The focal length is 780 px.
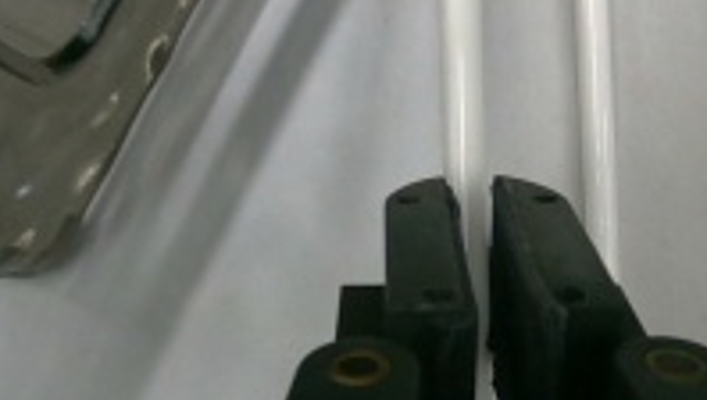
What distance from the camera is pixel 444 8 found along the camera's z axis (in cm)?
14.2

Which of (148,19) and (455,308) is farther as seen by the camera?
(148,19)

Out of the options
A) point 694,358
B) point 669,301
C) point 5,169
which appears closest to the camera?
point 694,358

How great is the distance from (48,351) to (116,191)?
31 millimetres

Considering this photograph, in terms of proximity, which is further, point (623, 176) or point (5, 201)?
point (623, 176)

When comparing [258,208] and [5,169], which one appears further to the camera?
[258,208]

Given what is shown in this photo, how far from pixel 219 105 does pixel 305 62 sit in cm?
1.8

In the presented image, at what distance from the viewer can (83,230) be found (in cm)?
14.5

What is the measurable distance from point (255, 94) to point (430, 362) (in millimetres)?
81

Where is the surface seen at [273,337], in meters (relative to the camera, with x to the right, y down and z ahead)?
(-0.014, 0.025, 0.140)

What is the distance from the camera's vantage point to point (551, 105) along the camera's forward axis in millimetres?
140

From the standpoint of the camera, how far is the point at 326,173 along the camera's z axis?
0.467 feet

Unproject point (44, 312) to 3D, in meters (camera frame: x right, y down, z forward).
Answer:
(-0.055, 0.020, 0.144)

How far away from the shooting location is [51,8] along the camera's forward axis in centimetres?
10.2

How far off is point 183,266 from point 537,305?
0.266ft

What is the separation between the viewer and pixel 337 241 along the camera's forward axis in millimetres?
141

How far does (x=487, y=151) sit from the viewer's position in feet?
0.457

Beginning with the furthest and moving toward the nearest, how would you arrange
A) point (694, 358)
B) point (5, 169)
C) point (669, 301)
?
point (669, 301) > point (5, 169) > point (694, 358)

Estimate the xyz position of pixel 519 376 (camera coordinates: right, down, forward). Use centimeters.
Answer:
(1.8, 1.9, 8.4)

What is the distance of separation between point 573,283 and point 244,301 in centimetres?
7.6

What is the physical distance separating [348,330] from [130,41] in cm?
6.6

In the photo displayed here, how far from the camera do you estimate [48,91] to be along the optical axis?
0.364 feet

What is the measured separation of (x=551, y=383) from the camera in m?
0.074
